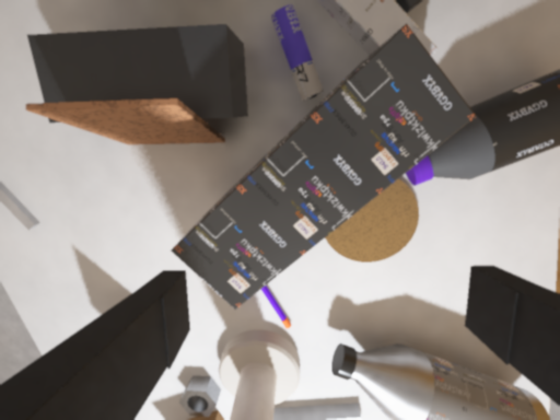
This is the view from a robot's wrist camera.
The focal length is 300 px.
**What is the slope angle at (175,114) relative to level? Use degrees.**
73°

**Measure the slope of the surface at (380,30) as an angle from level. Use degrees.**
0°

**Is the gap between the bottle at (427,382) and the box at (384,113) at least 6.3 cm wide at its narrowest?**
yep

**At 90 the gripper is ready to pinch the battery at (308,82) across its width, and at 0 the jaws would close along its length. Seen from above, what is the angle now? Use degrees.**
68°

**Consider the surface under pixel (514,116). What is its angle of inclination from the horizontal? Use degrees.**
30°

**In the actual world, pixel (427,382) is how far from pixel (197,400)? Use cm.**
25.8 cm

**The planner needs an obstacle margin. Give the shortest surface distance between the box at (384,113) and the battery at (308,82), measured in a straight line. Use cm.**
0.5 cm

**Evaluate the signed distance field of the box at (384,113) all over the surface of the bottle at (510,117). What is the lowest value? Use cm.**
1.5 cm

